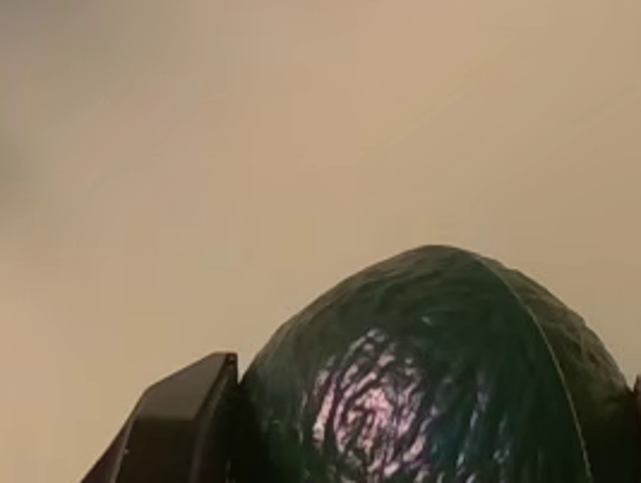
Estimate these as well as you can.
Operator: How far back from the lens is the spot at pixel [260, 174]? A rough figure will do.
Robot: Approx. 17 cm.
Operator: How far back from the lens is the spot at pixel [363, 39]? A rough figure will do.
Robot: Approx. 17 cm.
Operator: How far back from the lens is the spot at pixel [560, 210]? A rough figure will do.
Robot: Approx. 16 cm.
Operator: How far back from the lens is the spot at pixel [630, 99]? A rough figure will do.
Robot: Approx. 16 cm.
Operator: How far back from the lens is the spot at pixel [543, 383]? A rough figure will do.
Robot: Approx. 11 cm.
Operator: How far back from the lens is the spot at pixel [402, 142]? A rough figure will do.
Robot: Approx. 16 cm.
